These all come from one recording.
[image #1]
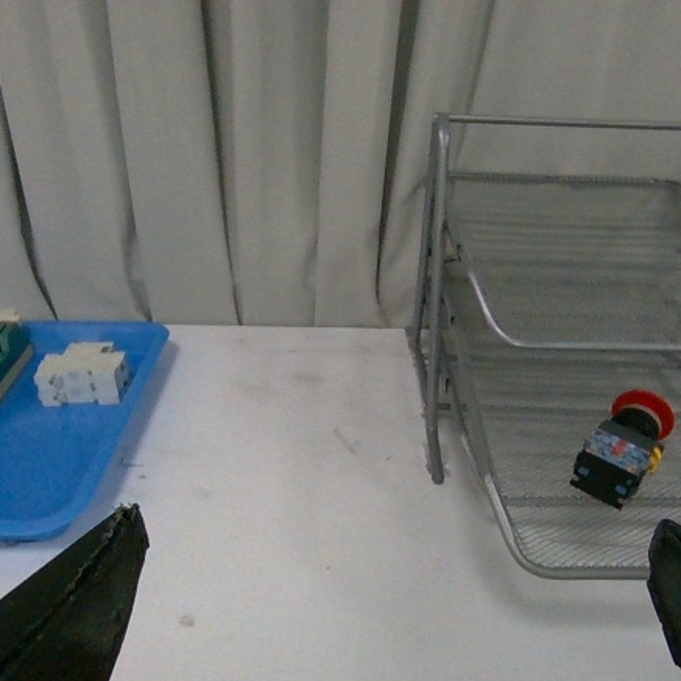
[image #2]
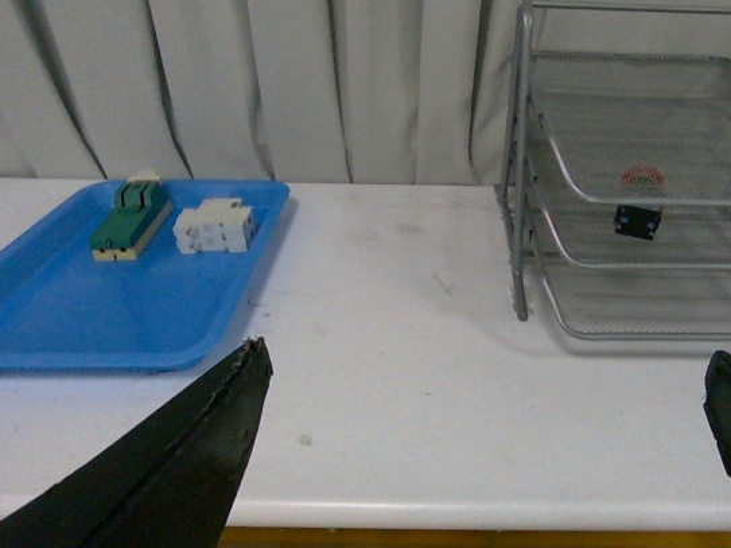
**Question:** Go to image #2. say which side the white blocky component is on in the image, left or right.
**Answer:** left

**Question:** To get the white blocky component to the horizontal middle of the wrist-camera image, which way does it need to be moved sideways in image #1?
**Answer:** right

